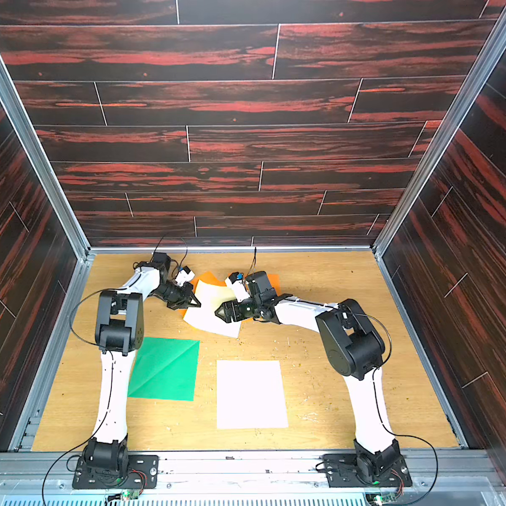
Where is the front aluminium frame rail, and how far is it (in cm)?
(284, 478), 73.9 cm
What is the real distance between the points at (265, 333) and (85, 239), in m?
0.797
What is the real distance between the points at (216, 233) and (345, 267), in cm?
51.2
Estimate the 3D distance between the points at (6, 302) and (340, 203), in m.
1.081
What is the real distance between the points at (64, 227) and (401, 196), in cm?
119.9
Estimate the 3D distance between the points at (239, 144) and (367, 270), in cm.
67.7
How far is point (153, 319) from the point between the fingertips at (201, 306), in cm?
16.7
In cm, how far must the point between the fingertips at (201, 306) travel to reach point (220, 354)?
18.8
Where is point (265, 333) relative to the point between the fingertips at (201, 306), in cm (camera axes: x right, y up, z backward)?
21.1, -8.2, 6.1
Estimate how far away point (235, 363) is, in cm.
93.7
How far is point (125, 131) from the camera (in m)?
0.884
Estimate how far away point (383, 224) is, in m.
1.177
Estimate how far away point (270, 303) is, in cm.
79.9
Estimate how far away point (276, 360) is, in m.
0.946
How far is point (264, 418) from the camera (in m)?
0.835
